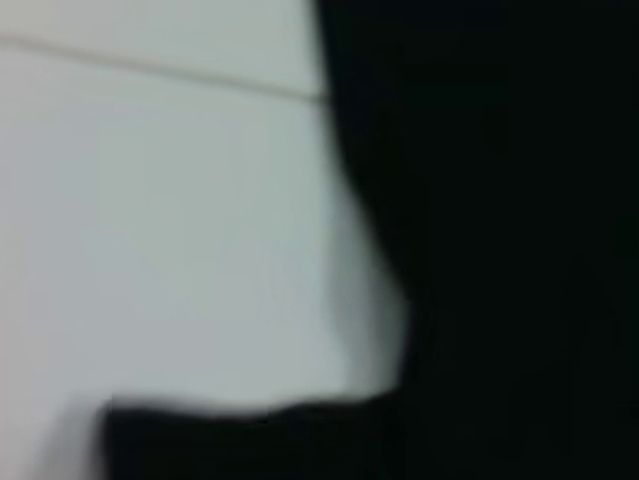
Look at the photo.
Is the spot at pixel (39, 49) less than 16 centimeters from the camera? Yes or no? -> No
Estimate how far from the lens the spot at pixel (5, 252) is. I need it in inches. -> ~11 inches
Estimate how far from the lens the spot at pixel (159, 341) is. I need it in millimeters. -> ~268 millimeters
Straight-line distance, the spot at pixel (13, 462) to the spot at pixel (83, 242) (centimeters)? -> ~7 centimeters
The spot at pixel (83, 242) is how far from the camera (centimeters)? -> ~28 centimeters
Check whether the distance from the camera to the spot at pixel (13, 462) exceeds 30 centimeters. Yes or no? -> No
